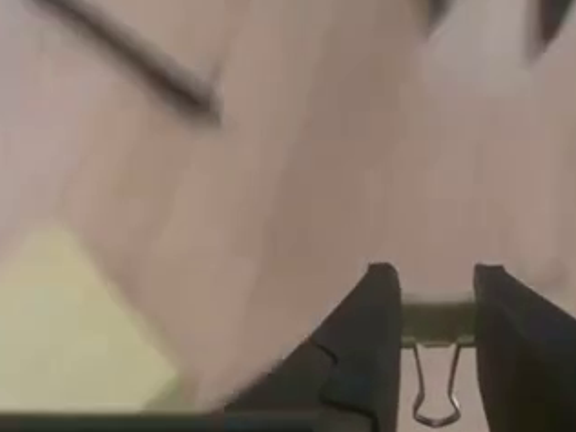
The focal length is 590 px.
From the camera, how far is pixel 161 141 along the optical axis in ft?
0.980

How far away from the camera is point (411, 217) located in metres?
0.291

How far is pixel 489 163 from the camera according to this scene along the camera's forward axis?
310 millimetres

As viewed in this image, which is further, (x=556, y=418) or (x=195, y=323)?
(x=195, y=323)

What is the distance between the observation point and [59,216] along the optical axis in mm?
276

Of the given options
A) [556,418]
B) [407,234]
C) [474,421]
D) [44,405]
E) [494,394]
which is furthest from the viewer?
[407,234]

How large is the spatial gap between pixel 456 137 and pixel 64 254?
7.86 inches

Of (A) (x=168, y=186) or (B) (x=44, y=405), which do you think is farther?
(A) (x=168, y=186)

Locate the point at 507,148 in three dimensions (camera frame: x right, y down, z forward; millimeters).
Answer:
(121, -37, 315)

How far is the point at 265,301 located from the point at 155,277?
48 mm

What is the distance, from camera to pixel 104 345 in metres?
0.233

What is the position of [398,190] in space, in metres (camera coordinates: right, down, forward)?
(0.056, -0.013, 0.297)

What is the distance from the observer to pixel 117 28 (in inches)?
12.81

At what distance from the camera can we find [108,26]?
32.6 centimetres

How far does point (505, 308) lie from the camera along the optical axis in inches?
3.24

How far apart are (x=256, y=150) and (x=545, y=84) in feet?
0.587

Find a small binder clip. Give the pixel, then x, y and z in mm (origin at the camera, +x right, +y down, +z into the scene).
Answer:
[427, 390], at (61, 76, 253)
